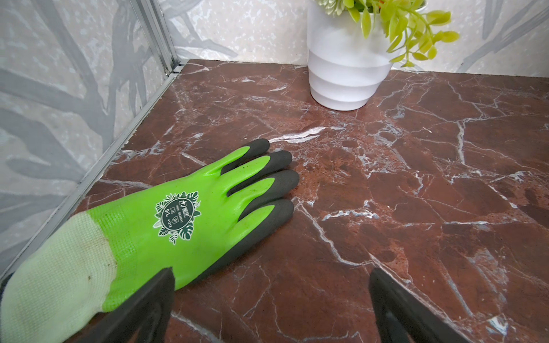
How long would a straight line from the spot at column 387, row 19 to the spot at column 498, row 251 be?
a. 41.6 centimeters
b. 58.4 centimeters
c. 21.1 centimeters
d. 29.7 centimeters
c
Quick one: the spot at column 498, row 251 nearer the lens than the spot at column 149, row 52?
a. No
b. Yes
b
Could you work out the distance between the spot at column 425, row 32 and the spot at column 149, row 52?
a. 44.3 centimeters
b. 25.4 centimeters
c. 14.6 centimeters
a
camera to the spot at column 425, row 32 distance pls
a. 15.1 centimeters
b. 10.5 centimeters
a
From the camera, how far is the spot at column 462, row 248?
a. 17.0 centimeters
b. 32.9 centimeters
a
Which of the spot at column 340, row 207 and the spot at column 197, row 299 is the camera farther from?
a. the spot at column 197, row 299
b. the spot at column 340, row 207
b
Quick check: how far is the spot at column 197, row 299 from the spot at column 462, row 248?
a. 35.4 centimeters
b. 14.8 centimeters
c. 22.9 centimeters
c
